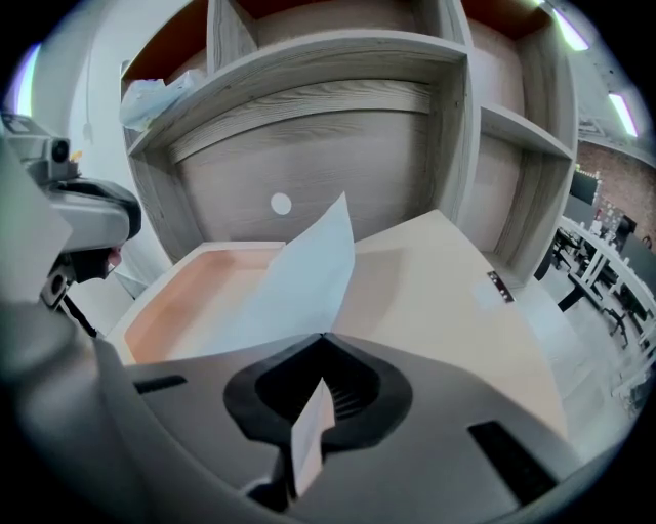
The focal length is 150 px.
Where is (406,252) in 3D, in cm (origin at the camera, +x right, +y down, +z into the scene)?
(10.4, -0.8, 19.5)

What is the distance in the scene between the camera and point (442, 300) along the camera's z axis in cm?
13.0

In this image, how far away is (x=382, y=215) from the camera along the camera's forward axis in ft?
1.044

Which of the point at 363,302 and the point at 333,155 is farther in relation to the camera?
the point at 333,155

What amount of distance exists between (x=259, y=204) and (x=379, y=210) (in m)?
0.274

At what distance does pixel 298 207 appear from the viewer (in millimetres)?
334

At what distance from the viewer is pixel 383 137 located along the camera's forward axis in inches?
8.96

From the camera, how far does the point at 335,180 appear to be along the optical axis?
0.289m

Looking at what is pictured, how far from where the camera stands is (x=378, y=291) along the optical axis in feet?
0.596

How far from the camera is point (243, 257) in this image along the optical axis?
30.8 cm

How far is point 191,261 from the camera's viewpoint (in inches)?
10.18

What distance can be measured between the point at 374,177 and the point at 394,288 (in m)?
0.219

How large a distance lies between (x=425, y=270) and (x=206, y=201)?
514 mm

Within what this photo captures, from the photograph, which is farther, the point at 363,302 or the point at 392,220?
the point at 392,220

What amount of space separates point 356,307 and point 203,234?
0.516 meters

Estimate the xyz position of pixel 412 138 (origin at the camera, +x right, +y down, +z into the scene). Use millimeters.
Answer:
(150, -216, 217)
